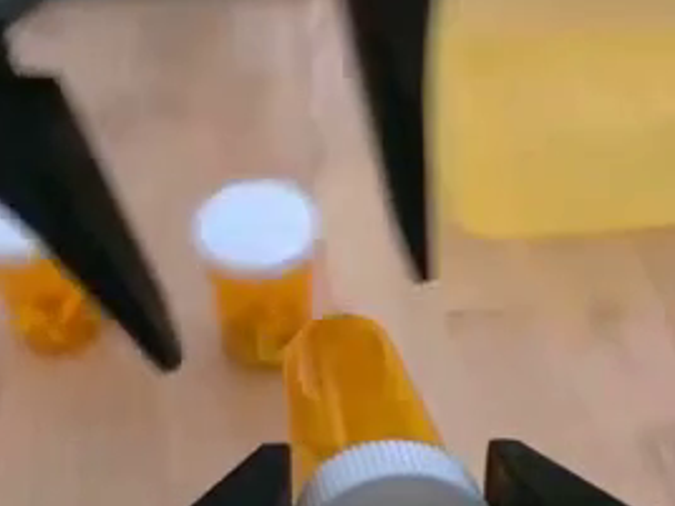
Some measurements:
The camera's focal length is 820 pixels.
<question>Please tell me the depth of pixel (424, 21) as seen from the camera. Reply in plain English.</question>
<answer>Roughly 15.9 cm from the viewpoint.</answer>
<question>From the camera's point of view, is pixel (86, 275) or pixel (94, 378) farther away? Reply in plain English.</question>
<answer>Pixel (94, 378) is deeper.</answer>
<question>What is the depth value of pixel (532, 250)? Reply in plain English.</question>
<answer>About 38.0 cm from the camera.</answer>
<question>Give me the range from the camera to pixel (170, 18). Reply in plain English.</question>
<answer>Approximately 52.2 cm.</answer>
<question>Is pixel (8, 497) at a shallower depth than pixel (157, 235)? Return a boolean.</question>
<answer>True</answer>
<question>How far is pixel (94, 378) located from pixel (170, 18)? Reply in plain English.</question>
<answer>I'd say 27.7 cm.</answer>
